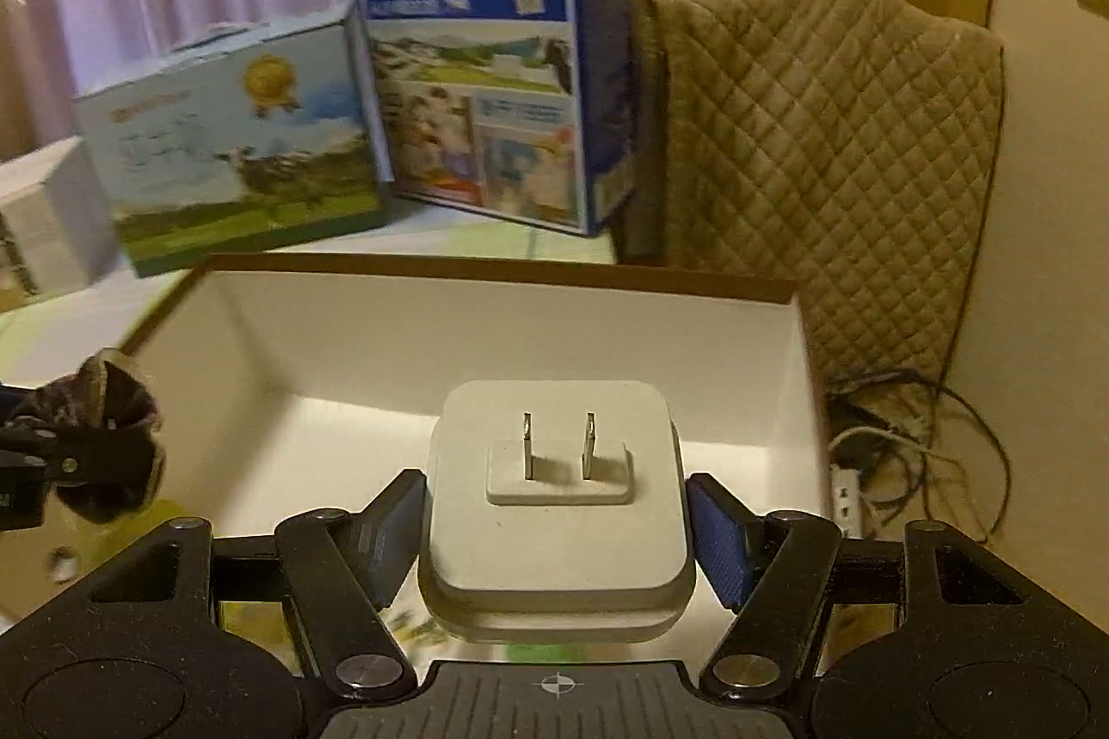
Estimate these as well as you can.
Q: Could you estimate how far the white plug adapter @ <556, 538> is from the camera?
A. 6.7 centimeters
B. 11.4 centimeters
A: B.
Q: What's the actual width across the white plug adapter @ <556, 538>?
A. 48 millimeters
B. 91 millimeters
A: A.
